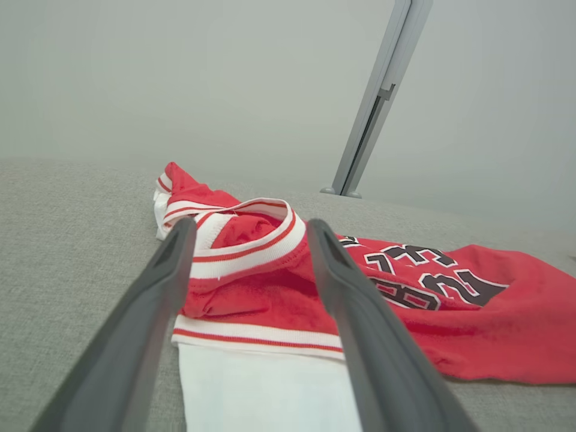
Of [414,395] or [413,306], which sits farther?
[413,306]

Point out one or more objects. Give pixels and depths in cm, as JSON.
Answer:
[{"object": "jersey collar", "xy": [249, 246], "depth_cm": 18.8}]

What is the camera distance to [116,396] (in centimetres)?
5.3

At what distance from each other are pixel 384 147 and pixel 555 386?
569mm

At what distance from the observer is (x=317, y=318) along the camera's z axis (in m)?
0.211

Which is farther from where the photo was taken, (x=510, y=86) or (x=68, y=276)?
(x=510, y=86)

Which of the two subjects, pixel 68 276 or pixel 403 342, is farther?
pixel 68 276

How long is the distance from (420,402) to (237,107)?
65.3 centimetres

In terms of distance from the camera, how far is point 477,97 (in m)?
0.664

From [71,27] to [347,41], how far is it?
547mm

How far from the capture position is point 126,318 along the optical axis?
0.210 ft

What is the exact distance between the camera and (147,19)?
0.528m

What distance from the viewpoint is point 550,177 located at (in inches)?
30.94

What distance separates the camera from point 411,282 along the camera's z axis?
24.5 centimetres

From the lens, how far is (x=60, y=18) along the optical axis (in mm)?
508

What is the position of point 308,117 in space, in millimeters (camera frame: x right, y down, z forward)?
(44, -221, 659)

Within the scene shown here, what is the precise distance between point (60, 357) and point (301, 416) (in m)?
0.143

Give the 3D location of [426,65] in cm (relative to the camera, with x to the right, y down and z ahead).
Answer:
(28.5, -31.3, 62.1)
